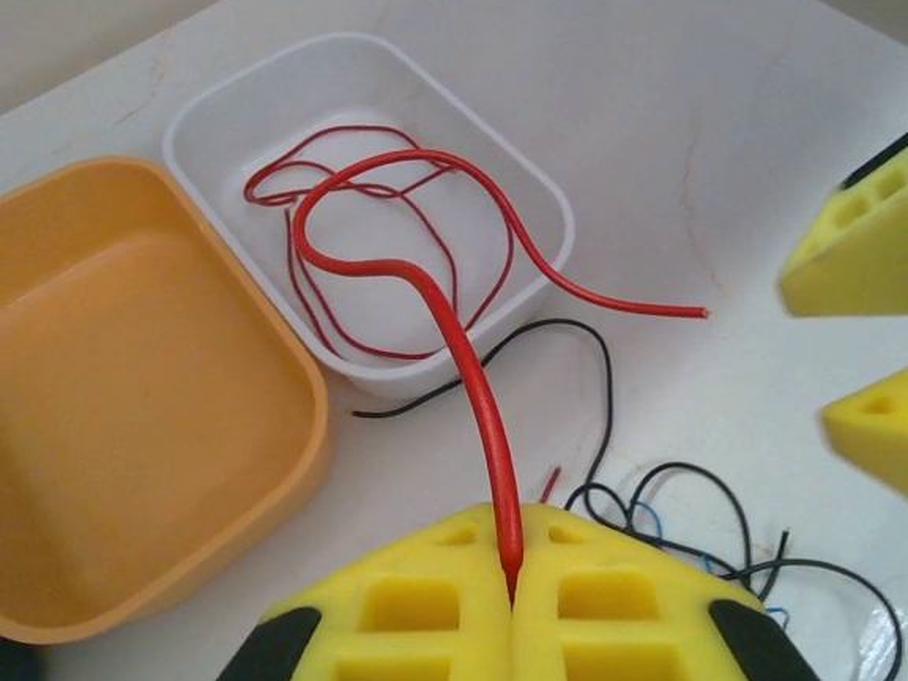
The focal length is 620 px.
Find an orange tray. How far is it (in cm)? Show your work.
Pixel: (163, 399)
Opposite edges: (164, 172), (164, 607)
Apparent size = 607 - 172 = 435 px
Physical size ~ 22.9 cm
Depth = focal length * physical size / apparent size = 620 * 22.9 / 435 = 32.6 cm
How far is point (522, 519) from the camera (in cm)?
8.4
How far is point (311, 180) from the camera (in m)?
0.432
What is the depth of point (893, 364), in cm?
37.8
